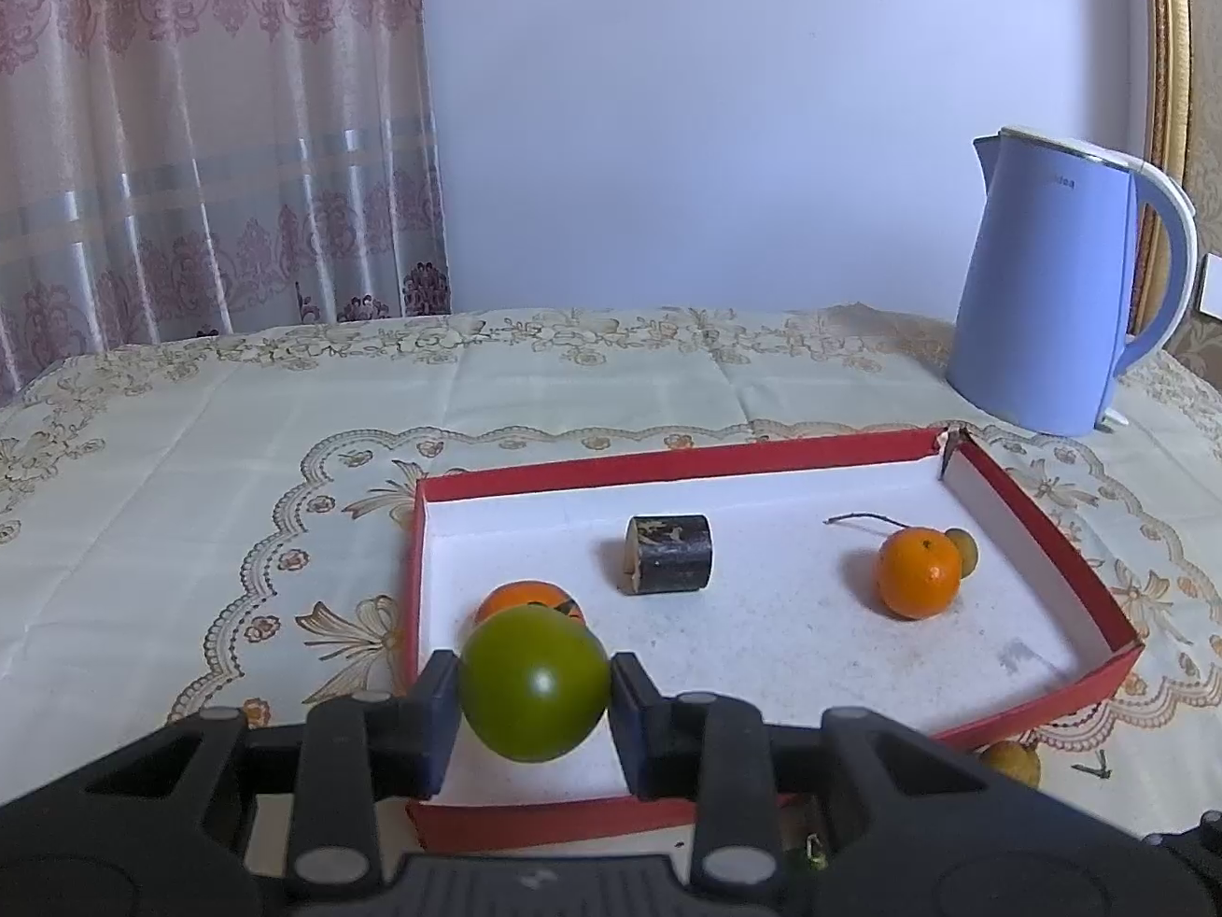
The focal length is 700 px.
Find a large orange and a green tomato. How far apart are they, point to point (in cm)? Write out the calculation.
Large orange: pixel (918, 573), depth ≈ 27.3 cm
Green tomato: pixel (534, 670), depth ≈ 13.1 cm
Gap in the image plane ≈ 16.8 cm
Depth gap = 27.3 − 13.1 = 14.2 cm
Straight-line distance = √(gap in the image plane² + depth gap²) = √(16.8² + 14.2²) = 22.0 cm
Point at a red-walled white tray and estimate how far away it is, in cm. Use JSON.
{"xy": [788, 628], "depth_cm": 28.9}
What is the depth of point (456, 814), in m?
0.193
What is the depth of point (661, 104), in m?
1.016
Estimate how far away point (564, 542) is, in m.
0.344
